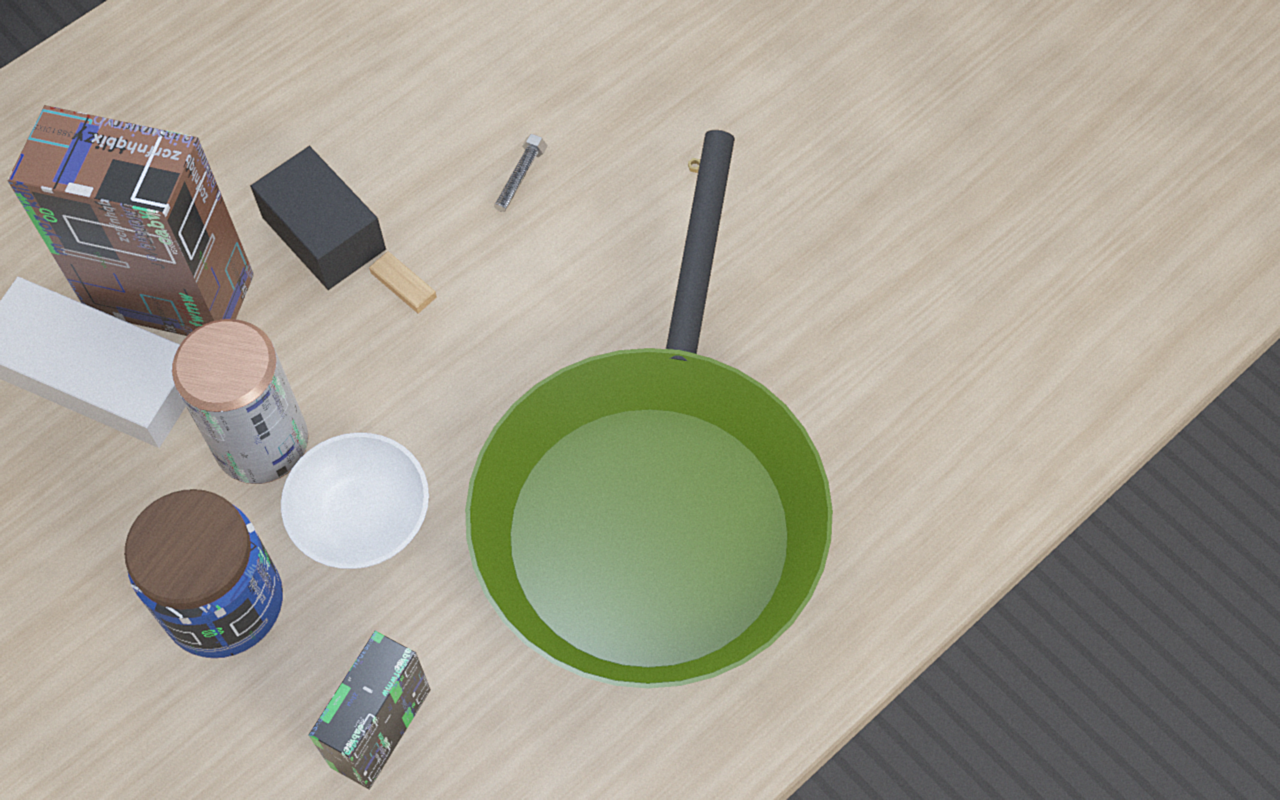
Pick the farther one: the box at (133, 220) or the bolt at (521, 169).
A) the box
B) the bolt
=> B) the bolt
Pick the farther one: the spot at (131, 751) or the spot at (140, 112).
A) the spot at (140, 112)
B) the spot at (131, 751)
=> A) the spot at (140, 112)
Distance of the pan at (652, 499) from camera < 78 inches?
A) Yes
B) No
=> A) Yes
If you measured straight from the box at (133, 220) to the pan at (652, 499) with a ruler, what would you get?
A) 15.2 inches
B) 7.7 inches
C) 4.0 inches
D) 2.0 inches
=> A) 15.2 inches
Distance of the spot at (1177, 324) from the lens?
A) 10.4 inches
B) 48.6 inches
C) 4.8 inches
D) 22.5 inches
=> B) 48.6 inches
From the camera, how far is the spot at (1011, 437)?
A) 47.0 inches
B) 82.0 inches
=> A) 47.0 inches
